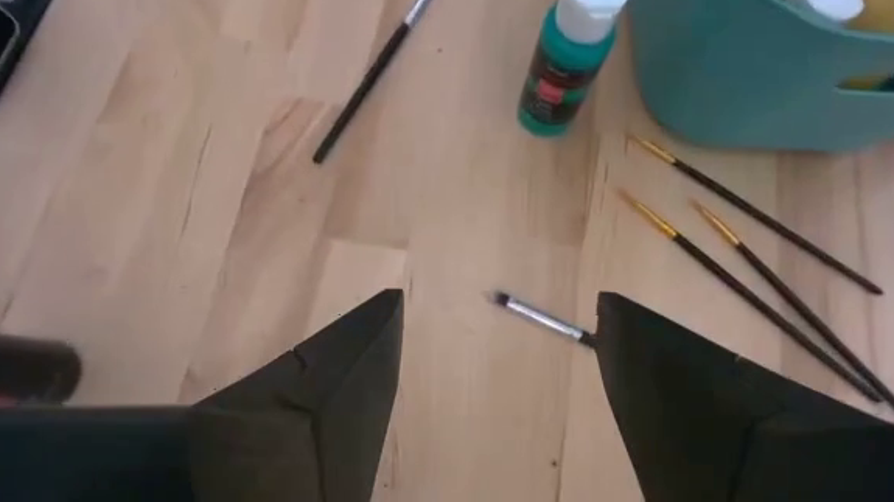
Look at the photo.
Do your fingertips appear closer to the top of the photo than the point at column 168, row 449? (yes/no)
Yes.
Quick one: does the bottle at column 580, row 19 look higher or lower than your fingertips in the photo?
Higher.
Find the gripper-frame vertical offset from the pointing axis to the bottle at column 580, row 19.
Up: 0.062 m.
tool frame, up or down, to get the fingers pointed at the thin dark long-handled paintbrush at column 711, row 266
Down.
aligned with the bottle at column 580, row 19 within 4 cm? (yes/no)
No.
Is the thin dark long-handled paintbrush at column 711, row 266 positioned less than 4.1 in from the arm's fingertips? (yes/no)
No.
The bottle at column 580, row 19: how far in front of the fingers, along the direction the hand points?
0.129 m.
